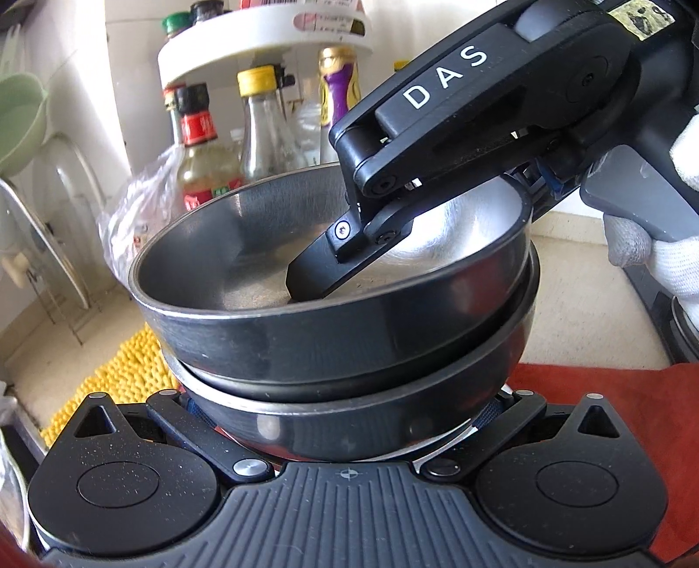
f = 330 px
Tell me if the surface at column 227, row 422 is nearer to the camera than 0.04m. Return JSON. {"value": false}
Tell me if the surface at column 472, row 54 is nearer to the camera than 0.1m. Return JSON. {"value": true}
Tell me if the surface at column 257, row 103 is nearer to the camera than 0.5m. Return JSON. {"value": true}
Tell me if the surface at column 197, row 555 is nearer to the camera than 0.02m. Return JSON. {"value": false}
Tell me if the surface at column 511, row 244 is nearer to the camera than 0.04m. Return JSON. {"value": false}
